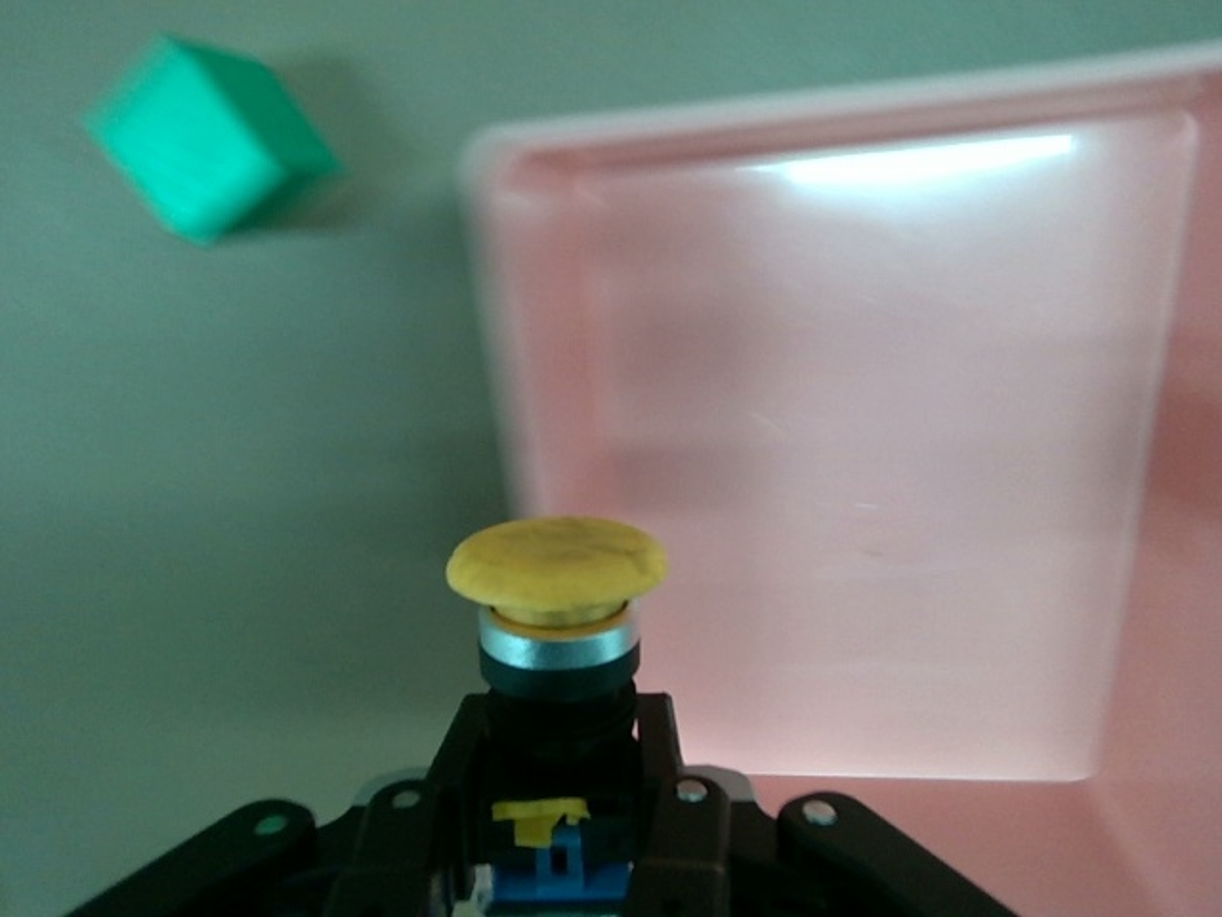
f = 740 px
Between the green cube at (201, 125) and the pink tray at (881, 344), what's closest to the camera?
the green cube
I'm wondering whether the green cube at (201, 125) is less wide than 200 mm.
yes
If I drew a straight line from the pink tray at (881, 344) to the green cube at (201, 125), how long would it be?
265 mm
